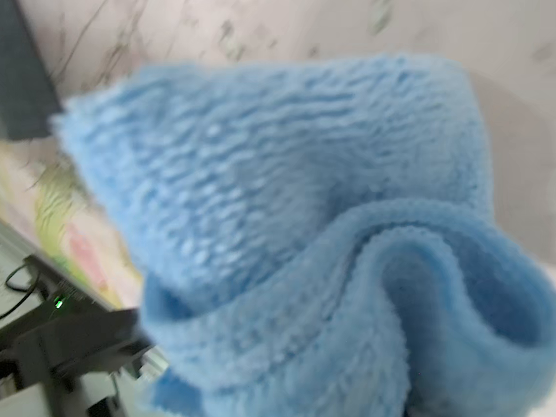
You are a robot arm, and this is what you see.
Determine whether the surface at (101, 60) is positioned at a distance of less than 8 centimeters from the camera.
no
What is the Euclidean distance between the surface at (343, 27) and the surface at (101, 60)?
Estimated: 147 millimeters.
